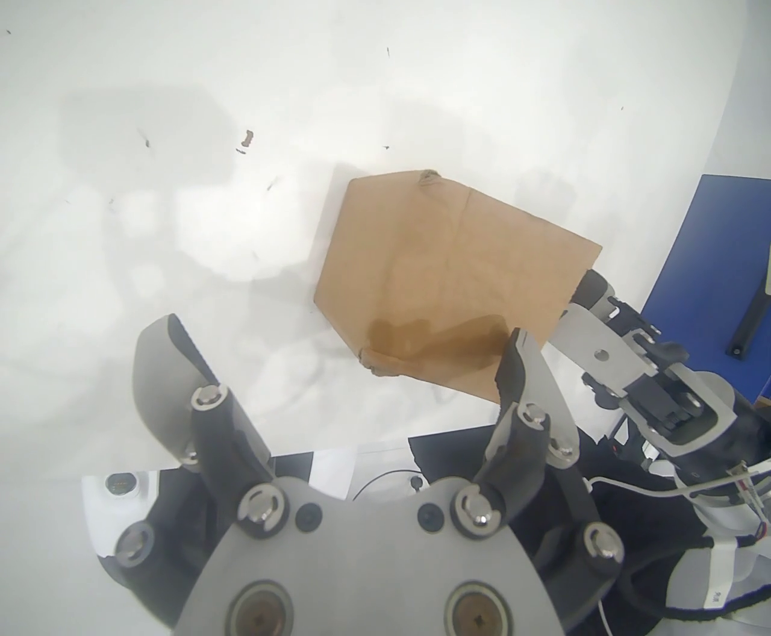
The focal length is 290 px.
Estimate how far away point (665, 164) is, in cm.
29.3
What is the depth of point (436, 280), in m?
0.114
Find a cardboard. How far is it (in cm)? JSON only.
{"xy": [432, 270], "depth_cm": 11.3}
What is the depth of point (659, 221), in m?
0.328
